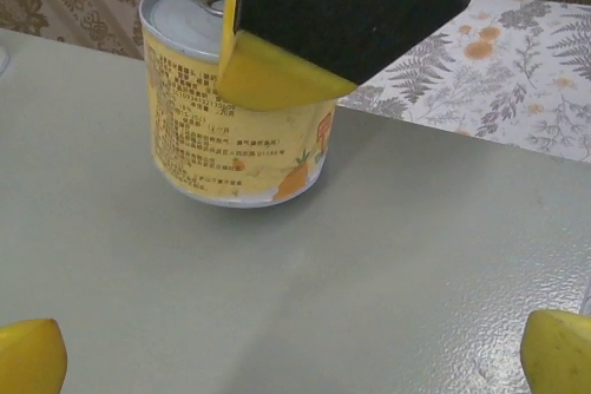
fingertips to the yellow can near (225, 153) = 7.8 centimetres
